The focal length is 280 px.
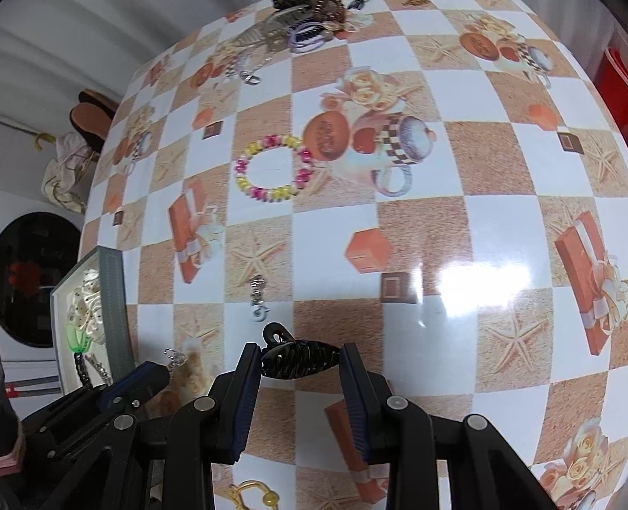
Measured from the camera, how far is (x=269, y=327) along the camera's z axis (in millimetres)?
133

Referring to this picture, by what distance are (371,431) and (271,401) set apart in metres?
0.148

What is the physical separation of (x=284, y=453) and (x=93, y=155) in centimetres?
99.4

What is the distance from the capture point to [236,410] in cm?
6.8

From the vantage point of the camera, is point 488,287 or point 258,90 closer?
point 488,287

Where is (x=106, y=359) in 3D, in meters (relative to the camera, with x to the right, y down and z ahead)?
(-0.266, 0.128, 0.260)

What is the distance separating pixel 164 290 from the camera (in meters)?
0.247

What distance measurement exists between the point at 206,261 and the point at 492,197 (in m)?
0.238

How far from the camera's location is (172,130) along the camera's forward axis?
299mm

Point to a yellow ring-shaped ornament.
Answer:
(257,499)

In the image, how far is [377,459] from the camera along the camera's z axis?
58 mm

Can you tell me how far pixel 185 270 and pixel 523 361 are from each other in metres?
0.288

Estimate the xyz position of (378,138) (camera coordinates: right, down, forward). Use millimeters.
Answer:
(51, -92, 200)

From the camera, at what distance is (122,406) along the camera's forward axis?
11.6cm

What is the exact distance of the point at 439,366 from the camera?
6.09 inches

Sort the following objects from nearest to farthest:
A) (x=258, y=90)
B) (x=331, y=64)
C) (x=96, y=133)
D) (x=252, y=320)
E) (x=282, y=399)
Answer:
(x=282, y=399) → (x=252, y=320) → (x=331, y=64) → (x=258, y=90) → (x=96, y=133)

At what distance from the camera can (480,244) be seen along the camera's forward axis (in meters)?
0.161

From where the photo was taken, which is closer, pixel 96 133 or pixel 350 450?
pixel 350 450
